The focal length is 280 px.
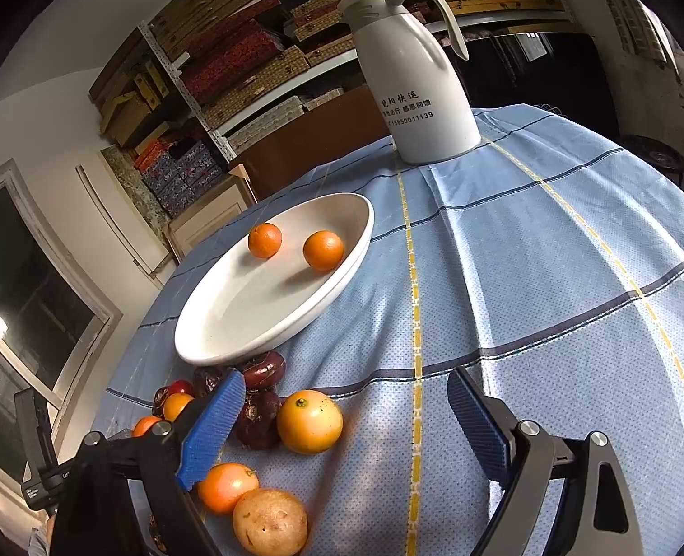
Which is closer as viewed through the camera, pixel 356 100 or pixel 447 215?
pixel 447 215

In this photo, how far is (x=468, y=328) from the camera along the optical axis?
0.510 feet

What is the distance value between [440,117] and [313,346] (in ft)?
1.11

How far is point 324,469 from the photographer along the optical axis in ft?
0.42

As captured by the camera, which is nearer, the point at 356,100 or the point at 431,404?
the point at 431,404

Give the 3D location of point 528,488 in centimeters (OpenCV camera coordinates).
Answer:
(4.3, 4.8, 3.9)

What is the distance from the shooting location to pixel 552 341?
4.65 inches

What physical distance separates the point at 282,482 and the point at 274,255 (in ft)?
0.92

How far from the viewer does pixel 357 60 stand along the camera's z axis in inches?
37.56

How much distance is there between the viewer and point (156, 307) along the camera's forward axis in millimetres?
530

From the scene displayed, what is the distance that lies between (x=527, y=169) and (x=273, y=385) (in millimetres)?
331

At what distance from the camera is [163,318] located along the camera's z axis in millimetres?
456

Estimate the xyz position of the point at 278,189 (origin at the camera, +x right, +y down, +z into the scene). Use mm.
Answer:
(-301, -422, 1252)

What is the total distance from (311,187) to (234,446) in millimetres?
502

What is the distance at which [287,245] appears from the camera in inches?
14.24

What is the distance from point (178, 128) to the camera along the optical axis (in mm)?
1340

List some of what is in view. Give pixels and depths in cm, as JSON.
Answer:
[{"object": "white thermos jug", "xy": [413, 77], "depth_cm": 29.6}, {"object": "tan round fruit", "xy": [270, 522], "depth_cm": 9.0}, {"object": "white oval plate", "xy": [237, 321], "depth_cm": 28.4}, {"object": "yellow-orange fruit", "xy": [309, 422], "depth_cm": 12.7}, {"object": "blue checked tablecloth", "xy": [548, 267], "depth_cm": 15.2}]

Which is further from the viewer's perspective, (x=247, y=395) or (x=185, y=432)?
(x=247, y=395)
